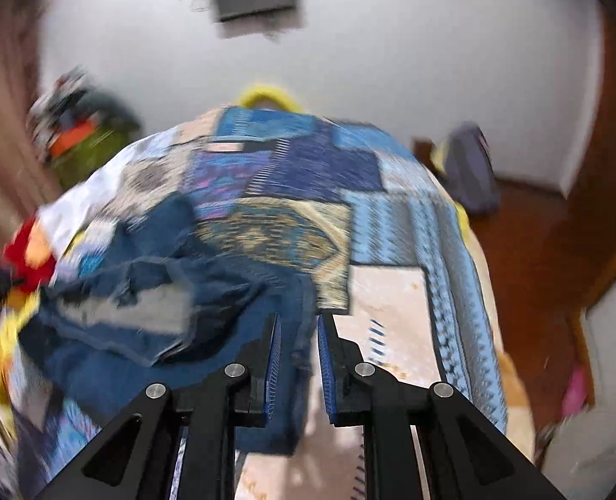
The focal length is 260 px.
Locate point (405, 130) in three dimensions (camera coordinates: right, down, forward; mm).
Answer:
(538, -652, 1252)

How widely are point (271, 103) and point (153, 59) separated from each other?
2.603 ft

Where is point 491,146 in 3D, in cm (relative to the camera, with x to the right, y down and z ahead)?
(110.2, -61.6, 118.7)

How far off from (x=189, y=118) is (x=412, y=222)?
1.487m

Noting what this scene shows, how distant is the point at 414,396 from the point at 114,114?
182.8 cm

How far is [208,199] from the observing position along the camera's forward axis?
407 millimetres

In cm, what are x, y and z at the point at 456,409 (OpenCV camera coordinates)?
(4.3, 4.5, 5.5)

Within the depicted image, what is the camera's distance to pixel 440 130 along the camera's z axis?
120.4cm

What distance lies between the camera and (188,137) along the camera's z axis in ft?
1.935

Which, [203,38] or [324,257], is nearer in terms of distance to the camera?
[324,257]

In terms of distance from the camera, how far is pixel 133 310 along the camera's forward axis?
0.274 meters

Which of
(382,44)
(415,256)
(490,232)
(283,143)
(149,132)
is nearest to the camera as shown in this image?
(415,256)

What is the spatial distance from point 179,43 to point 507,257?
2.003 m

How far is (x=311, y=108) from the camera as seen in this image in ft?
4.062

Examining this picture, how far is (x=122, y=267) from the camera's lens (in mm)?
313

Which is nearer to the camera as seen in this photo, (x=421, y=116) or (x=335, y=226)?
(x=335, y=226)

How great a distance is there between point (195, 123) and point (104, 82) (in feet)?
4.374

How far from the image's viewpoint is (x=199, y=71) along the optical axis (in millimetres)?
1086

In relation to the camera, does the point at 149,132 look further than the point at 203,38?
Yes

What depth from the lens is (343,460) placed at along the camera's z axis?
6.30 inches

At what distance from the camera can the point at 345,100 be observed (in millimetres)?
1183

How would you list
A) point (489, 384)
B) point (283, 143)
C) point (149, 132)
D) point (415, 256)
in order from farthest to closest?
point (149, 132) → point (283, 143) → point (415, 256) → point (489, 384)

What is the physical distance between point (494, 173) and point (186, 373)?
1.827m
